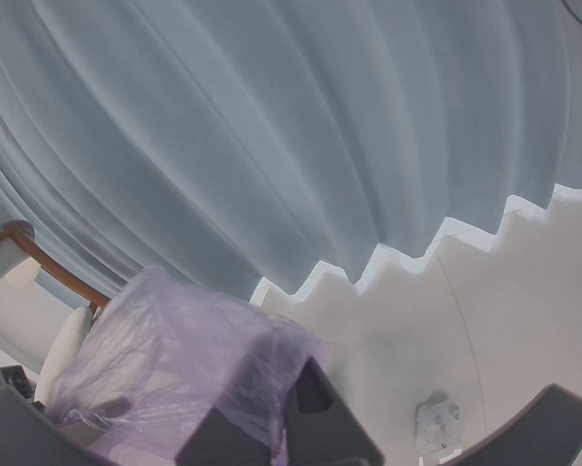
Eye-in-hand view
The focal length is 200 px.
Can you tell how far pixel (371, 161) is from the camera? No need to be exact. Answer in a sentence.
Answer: I'd estimate 31 centimeters.
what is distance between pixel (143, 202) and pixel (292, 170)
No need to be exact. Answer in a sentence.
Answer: I'd say 35 centimeters.
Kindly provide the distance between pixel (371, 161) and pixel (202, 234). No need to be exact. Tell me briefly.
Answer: Close to 43 centimeters.
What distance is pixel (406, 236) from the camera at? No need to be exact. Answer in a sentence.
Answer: The depth is 40 centimeters.
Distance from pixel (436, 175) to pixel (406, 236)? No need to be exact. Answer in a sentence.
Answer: I get 15 centimeters.
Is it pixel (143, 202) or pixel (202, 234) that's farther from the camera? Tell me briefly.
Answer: Probably pixel (202, 234).
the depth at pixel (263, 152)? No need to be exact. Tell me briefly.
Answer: Maybe 31 centimeters.
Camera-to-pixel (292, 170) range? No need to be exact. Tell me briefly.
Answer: Roughly 27 centimeters.
